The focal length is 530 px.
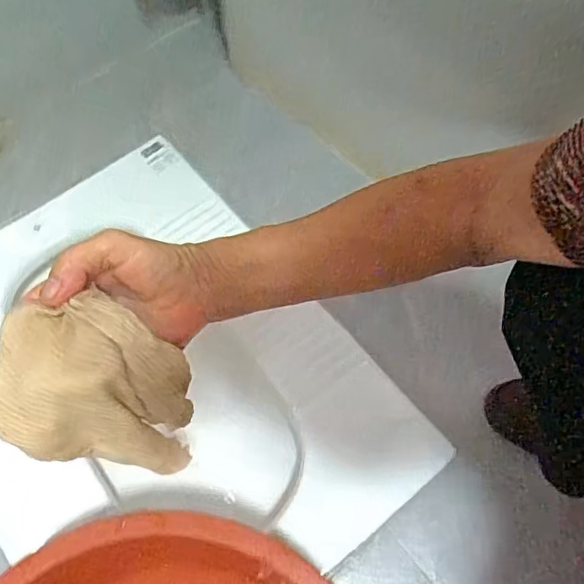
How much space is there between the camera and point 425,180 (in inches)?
13.66

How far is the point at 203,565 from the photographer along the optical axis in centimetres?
49.6

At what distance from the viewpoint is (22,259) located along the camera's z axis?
663 mm

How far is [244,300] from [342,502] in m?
0.32

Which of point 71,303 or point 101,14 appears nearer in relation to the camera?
point 71,303

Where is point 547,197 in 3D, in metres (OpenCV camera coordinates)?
(0.127, -0.047, 0.279)

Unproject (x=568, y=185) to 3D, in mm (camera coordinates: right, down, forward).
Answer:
(132, -51, 267)

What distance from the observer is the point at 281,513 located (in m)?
0.55

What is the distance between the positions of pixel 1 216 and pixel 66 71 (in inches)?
9.20

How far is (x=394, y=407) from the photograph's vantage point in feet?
1.99

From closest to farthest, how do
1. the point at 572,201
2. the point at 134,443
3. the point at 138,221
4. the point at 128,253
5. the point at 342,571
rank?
the point at 572,201 < the point at 128,253 < the point at 134,443 < the point at 342,571 < the point at 138,221

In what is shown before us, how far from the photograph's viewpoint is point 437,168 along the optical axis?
13.75 inches

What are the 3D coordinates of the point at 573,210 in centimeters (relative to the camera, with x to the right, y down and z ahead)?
(13.4, -3.9, 26.7)

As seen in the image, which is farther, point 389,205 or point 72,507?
point 72,507

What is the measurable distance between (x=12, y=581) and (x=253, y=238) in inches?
13.47

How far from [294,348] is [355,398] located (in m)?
0.09

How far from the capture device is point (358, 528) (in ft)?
1.80

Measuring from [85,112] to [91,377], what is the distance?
2.226ft

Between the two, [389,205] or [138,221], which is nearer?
[389,205]

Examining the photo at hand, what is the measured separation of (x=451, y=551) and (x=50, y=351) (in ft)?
1.49

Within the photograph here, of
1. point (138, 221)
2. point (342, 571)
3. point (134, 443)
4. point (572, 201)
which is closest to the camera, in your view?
point (572, 201)

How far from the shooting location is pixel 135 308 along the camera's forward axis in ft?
1.06

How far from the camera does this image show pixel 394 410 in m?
0.61
